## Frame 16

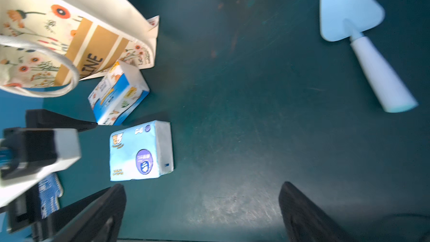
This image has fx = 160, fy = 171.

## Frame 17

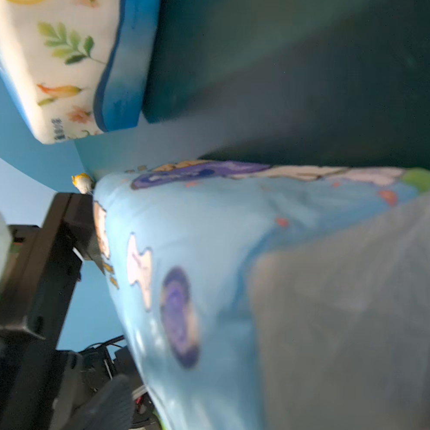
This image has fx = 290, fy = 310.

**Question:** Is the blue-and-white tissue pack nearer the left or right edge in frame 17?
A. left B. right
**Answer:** A

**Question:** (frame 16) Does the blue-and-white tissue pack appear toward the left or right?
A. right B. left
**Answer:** B

